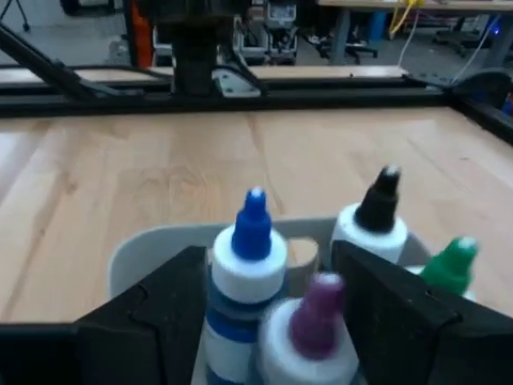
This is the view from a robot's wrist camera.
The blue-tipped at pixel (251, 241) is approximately 1 centimeter in width.
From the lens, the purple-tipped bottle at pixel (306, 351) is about 9 centimeters away.
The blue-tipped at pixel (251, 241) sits 11 centimeters from the camera.
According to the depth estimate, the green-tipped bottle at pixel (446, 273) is 10 centimeters from the camera.
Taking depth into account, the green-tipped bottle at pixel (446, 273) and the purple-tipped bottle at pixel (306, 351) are 5 centimeters apart.
